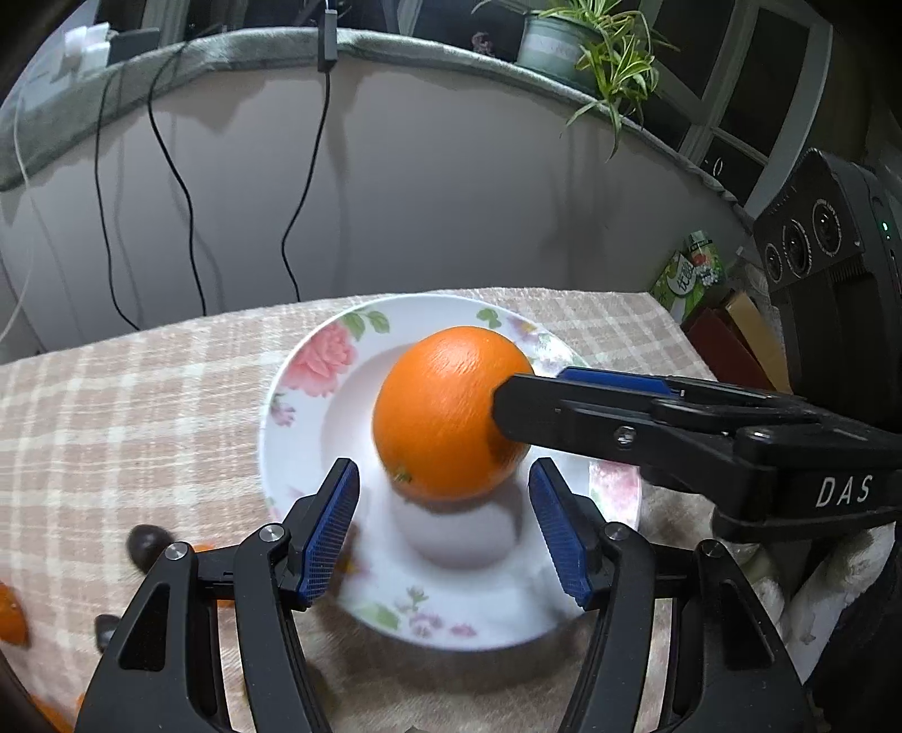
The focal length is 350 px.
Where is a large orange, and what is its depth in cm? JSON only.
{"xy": [440, 444], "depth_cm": 11.1}
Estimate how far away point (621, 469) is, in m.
0.154
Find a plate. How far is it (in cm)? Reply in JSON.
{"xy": [465, 576], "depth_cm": 12.3}
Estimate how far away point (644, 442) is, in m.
0.066
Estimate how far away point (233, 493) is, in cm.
13.0
